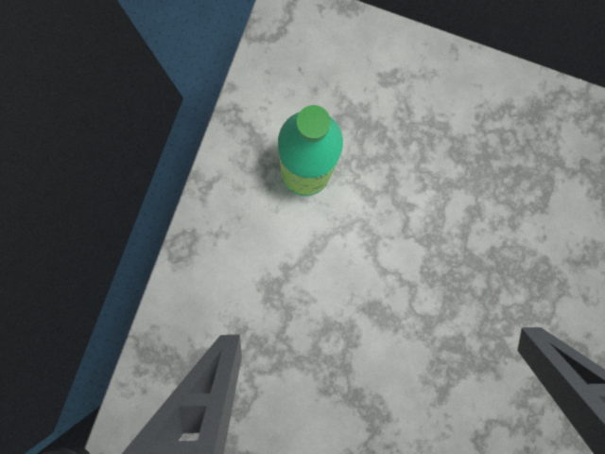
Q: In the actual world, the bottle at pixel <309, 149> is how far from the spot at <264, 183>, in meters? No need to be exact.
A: 0.19
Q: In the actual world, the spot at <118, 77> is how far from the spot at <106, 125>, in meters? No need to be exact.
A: 0.12
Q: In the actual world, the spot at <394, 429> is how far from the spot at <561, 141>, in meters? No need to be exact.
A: 0.46
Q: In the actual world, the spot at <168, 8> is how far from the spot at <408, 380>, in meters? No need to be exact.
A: 1.45
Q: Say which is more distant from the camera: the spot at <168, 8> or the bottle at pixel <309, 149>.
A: spot at <168, 8>
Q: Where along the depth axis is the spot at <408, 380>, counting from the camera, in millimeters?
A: 578
